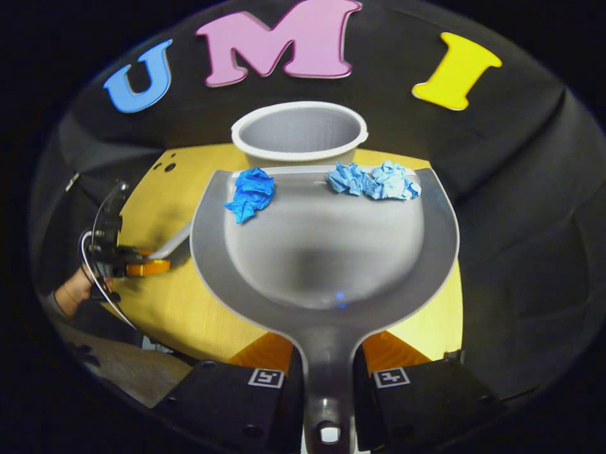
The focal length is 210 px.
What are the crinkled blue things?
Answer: They look like crumpled pieces of blue paper.
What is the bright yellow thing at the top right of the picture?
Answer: It is a yellow letter I.
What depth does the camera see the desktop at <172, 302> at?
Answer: It's 40 centimetres away.
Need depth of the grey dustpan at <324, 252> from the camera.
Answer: Roughly 17 centimetres.
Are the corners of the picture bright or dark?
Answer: The corners are dark, with the scene showing in a rounded area in the middle.
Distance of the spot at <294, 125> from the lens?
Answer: 42 centimetres, roughly.
